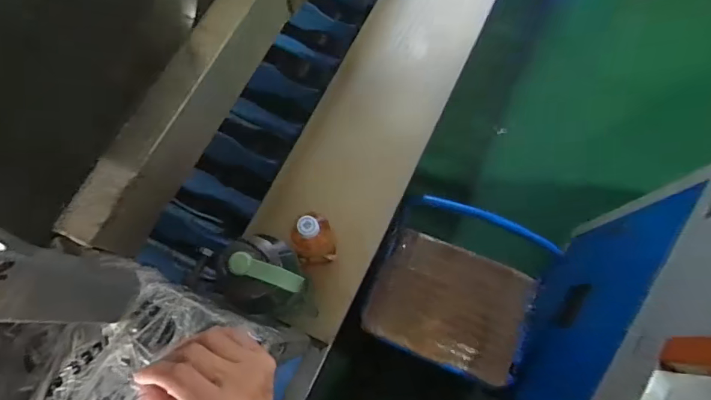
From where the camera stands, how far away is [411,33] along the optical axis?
988mm

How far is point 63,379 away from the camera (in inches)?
14.67

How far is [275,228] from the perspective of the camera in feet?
2.635

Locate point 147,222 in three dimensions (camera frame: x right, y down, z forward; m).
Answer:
(-0.231, 0.025, 0.481)

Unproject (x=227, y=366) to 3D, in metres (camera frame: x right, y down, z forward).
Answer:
(-0.098, 0.128, 0.332)

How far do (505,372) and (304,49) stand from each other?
876 mm

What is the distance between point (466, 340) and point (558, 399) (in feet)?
0.689

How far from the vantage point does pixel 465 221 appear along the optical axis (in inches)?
56.93

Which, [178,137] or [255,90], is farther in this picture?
[255,90]

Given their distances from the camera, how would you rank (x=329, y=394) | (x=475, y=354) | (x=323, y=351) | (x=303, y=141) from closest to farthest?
(x=323, y=351)
(x=303, y=141)
(x=475, y=354)
(x=329, y=394)

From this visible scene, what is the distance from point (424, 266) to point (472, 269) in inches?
4.25

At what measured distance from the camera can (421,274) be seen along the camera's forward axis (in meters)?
1.004

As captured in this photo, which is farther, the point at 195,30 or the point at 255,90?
the point at 255,90

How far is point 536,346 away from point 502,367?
0.287ft

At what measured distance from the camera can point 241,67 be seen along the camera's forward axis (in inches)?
21.12

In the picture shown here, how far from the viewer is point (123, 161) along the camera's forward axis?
432 millimetres

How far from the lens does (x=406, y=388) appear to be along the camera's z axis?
1.237 metres

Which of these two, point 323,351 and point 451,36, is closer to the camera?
point 323,351

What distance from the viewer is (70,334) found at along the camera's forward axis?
380mm

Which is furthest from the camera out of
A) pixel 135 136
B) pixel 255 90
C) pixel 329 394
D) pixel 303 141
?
pixel 329 394

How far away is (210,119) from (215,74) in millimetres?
52

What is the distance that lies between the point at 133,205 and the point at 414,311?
70.2cm

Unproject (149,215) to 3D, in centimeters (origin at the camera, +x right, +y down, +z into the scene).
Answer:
(-22.7, 1.8, 47.8)
